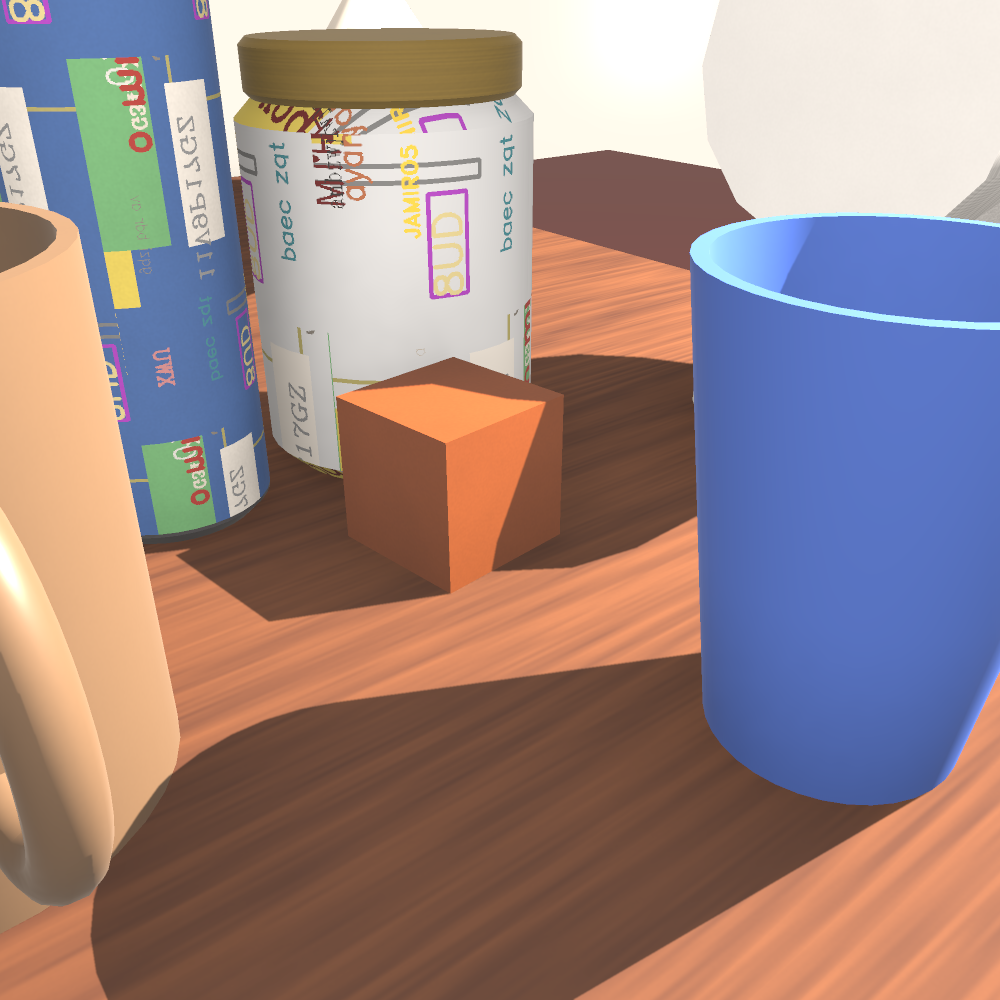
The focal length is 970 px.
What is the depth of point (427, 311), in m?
0.256
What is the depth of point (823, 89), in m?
0.251
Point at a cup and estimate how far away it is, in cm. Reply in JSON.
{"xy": [847, 495], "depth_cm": 14.0}
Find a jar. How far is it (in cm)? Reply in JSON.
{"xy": [383, 213], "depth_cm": 24.3}
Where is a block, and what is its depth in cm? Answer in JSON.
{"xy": [451, 469], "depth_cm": 21.9}
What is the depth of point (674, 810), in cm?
17.2
